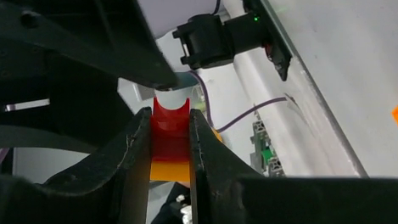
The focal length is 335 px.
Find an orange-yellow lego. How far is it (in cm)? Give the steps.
Pixel: (170, 169)
Opposite edges: (170, 180), (170, 108)
Size in the image = 180 - 108 = 72 px
True size: about 2.9 cm
Distance from the camera = focal length * true size / size in the image = 335 * 2.9 / 72 = 13.5 cm
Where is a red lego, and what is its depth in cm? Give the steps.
Pixel: (170, 121)
Opposite edges: (170, 108), (170, 181)
Size in the image = 181 - 108 = 73 px
True size: about 2.9 cm
Distance from the camera = focal length * true size / size in the image = 335 * 2.9 / 73 = 13.3 cm
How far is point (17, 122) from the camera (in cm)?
20.5
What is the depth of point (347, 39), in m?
0.314
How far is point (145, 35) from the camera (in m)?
0.187
